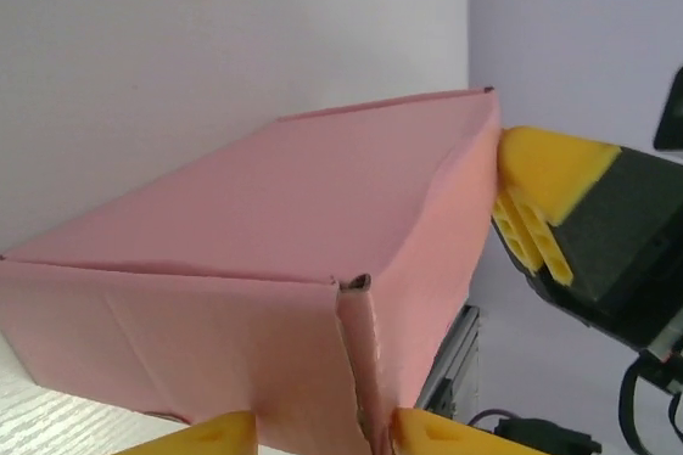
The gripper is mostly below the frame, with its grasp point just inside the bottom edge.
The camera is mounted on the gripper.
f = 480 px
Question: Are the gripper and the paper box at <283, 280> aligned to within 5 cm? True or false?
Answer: true

